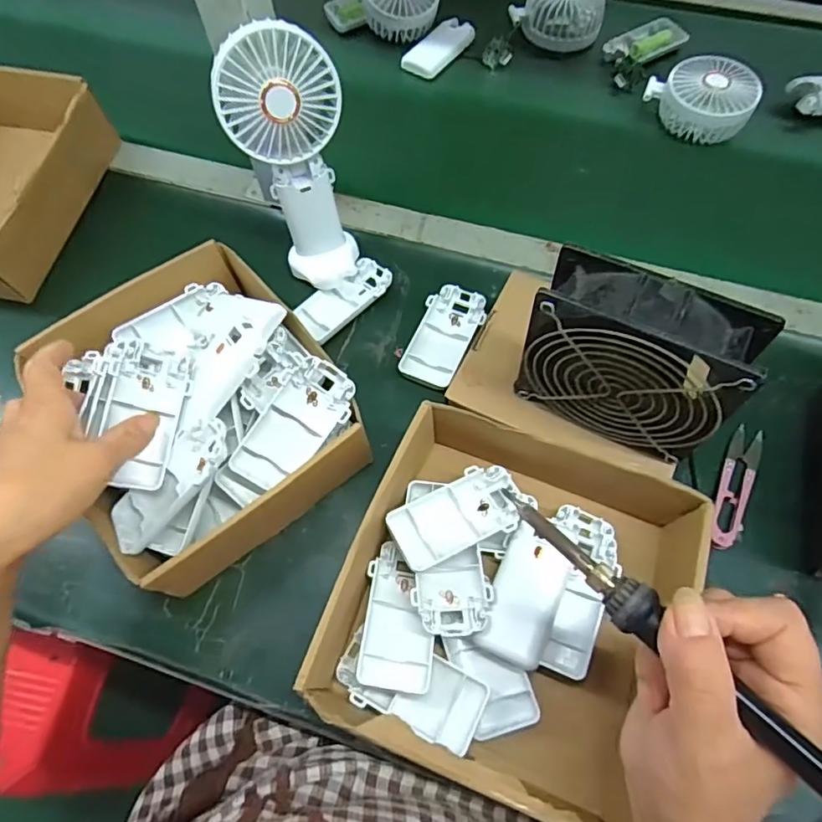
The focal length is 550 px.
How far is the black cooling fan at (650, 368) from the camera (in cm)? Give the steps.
Edge pixels: (533, 300), (762, 383)
Real size: about 14.8 cm
Size in pixels = sqrt((762 - 533)^2 + (383 - 300)^2) = 244 px
Depth = focal length * real size / size in pixels = 550 * 14.8 / 244 = 33.4 cm
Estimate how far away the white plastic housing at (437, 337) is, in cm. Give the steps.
Edge pixels: (464, 289), (423, 384)
Real size: about 8.9 cm
Size in pixels = sqrt((464 - 423)^2 + (384 - 289)^2) = 103 px
Depth = focal length * real size / size in pixels = 550 * 8.9 / 103 = 47.5 cm
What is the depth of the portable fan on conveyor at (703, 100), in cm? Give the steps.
Edge pixels: (642, 96), (762, 96)
Real size: about 12.4 cm
Size in pixels = 762 - 642 = 120 px
Depth = focal length * real size / size in pixels = 550 * 12.4 / 120 = 56.8 cm
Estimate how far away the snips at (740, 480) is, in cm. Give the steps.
Edge pixels: (744, 425), (712, 548)
Real size: about 9.5 cm
Size in pixels = sqrt((744 - 712)^2 + (548 - 425)^2) = 127 px
Depth = focal length * real size / size in pixels = 550 * 9.5 / 127 = 41.1 cm
